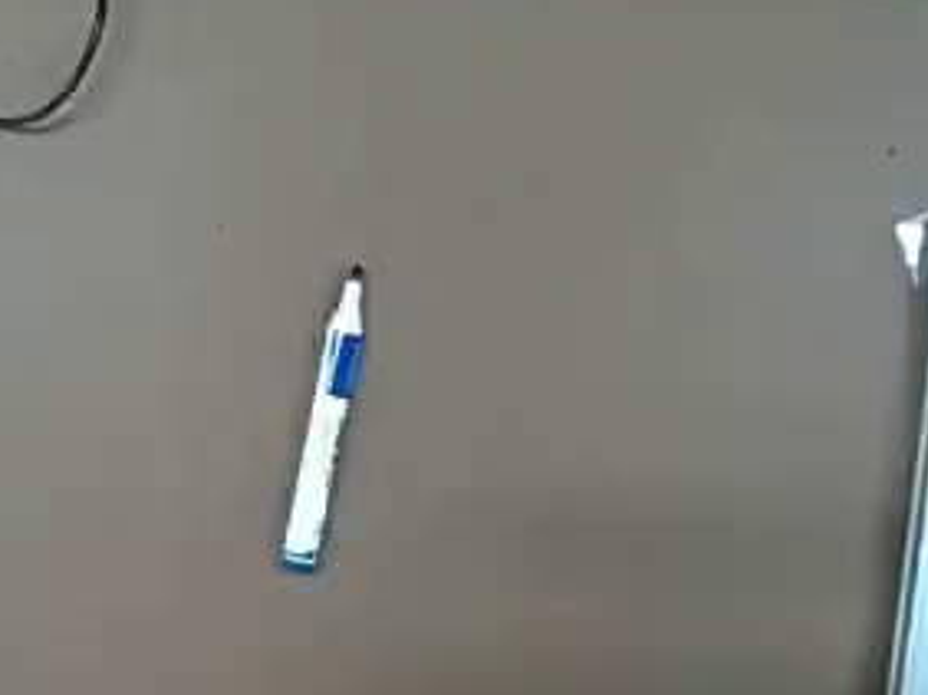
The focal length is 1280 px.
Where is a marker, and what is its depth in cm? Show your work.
Pixel: (347, 331)
Edges: (297, 572), (358, 268)
Apparent size = sqrt((358 - 297)^2 + (572 - 268)^2) = 310 px
Physical size: about 13.6 cm
Depth = focal length * physical size / apparent size = 1280 * 13.6 / 310 = 56.2 cm
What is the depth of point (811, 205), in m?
0.564
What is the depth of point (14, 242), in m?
0.559
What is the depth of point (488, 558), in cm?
57.9
